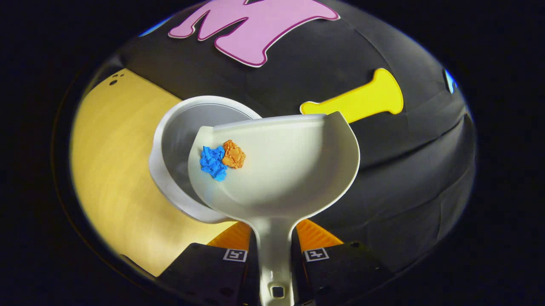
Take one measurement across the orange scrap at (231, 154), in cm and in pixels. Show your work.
Physical span ≈ 2.9 cm
Edges: (224, 154), (245, 155)
Span in pixels = √((245 - 224)² + (155 - 154)²) = 21 px
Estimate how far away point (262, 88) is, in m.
0.32
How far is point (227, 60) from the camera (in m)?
0.25
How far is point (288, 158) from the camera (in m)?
0.17
